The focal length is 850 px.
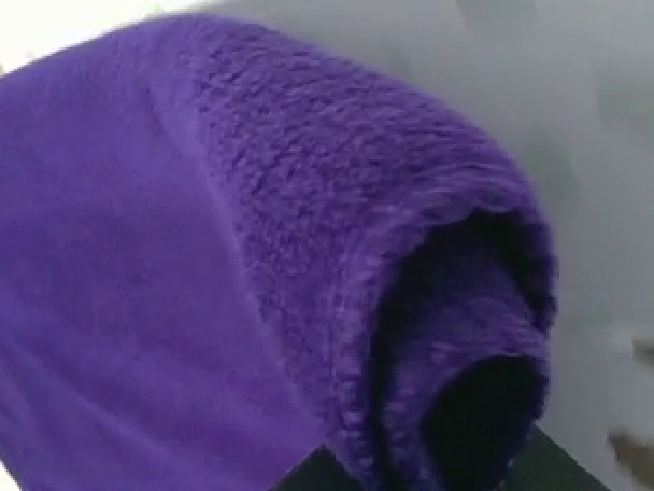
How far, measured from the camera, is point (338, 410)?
0.089 m

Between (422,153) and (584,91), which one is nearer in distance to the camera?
(422,153)

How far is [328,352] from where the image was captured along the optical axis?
0.307ft

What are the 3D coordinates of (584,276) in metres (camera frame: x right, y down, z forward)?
(0.047, 0.006, 0.152)

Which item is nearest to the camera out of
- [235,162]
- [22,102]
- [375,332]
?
[375,332]

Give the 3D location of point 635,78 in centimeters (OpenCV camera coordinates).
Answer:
(4.8, -2.6, 12.7)

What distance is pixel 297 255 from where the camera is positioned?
0.334 feet

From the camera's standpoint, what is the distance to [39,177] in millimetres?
199

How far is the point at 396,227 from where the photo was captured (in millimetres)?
91

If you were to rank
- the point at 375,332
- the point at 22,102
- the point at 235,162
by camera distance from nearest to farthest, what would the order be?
the point at 375,332 < the point at 235,162 < the point at 22,102

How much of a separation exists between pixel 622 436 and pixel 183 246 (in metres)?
0.098

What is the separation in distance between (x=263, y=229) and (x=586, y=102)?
60mm

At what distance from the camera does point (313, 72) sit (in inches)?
4.77

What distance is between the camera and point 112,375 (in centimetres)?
21.5

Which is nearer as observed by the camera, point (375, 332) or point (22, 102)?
point (375, 332)

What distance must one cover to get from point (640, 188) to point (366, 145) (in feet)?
0.192

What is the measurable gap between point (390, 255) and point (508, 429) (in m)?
0.026

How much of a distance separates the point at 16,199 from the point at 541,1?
134 mm

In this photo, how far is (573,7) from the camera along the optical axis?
128 mm

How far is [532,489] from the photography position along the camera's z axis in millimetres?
81

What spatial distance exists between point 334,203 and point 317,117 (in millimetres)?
17

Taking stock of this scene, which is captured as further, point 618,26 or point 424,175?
point 618,26

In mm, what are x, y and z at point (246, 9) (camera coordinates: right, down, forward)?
(-15, -45, 167)
